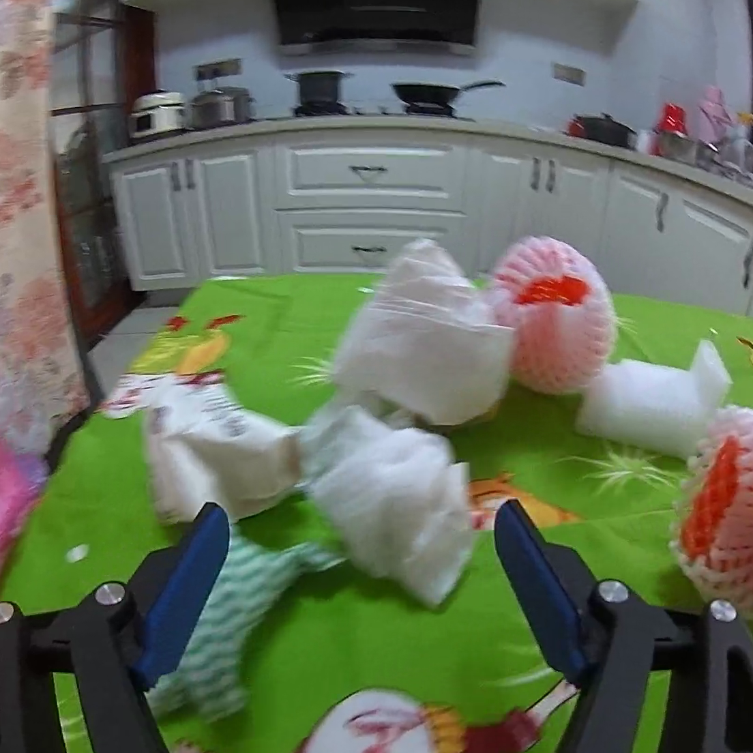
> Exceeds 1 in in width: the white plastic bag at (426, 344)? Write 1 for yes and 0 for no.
1
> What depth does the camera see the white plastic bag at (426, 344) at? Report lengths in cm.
Estimated at 17.6 cm.
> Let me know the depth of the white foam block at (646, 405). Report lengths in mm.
Looks like 203 mm.
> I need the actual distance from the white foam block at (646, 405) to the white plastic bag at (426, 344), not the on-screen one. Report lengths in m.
It comes to 0.142 m.
